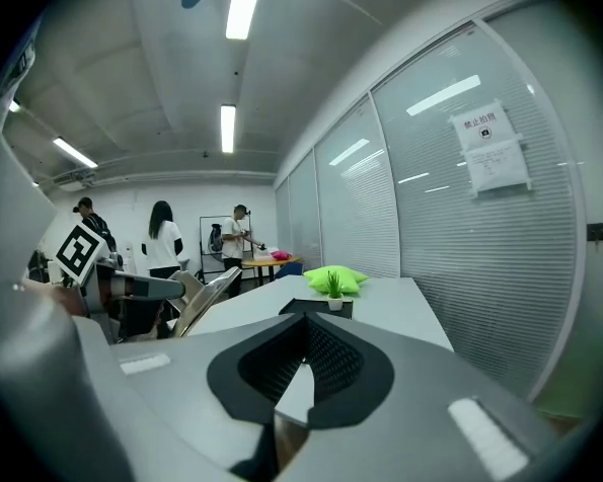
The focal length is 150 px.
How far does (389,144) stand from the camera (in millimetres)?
918

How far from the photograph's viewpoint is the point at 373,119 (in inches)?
39.33

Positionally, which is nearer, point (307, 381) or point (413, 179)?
point (307, 381)

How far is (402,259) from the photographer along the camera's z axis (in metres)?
0.942

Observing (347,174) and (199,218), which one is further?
(199,218)

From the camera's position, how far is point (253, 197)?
3.677 metres

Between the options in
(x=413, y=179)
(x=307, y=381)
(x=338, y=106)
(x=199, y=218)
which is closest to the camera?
(x=307, y=381)

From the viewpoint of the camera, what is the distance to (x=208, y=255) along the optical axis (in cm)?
318.7

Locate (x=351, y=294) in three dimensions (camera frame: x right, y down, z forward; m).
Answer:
(0.261, 0.283, 0.765)

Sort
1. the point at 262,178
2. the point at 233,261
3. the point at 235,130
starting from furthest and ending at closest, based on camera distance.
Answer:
1. the point at 262,178
2. the point at 235,130
3. the point at 233,261

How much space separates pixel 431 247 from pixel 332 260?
1.066 metres

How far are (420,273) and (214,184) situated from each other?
4139 mm

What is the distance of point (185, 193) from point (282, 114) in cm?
275.3

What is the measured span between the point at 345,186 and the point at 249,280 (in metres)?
2.964

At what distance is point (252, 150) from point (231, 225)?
5.916 feet

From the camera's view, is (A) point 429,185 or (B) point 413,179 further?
(B) point 413,179

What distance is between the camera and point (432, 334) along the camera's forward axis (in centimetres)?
32.5

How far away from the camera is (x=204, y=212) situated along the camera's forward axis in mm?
3240

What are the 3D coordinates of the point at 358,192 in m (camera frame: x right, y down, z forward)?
(0.502, -0.430, 1.277)

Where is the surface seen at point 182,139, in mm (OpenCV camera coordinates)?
(-2626, -2213, 2535)

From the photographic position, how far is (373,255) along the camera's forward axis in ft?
3.874

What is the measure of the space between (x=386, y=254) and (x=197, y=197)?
154.63 inches

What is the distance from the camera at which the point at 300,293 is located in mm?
860
